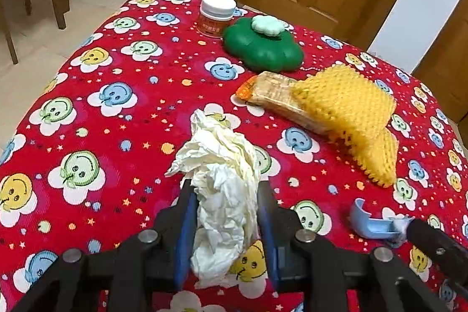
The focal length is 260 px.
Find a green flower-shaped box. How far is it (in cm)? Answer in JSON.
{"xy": [262, 53], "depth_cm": 26.0}
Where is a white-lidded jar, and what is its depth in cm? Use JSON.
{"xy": [218, 7], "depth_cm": 26.6}
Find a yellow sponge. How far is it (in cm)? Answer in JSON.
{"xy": [355, 111], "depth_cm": 19.3}
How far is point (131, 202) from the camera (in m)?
0.146
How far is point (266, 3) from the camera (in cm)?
166.3
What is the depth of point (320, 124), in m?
0.213
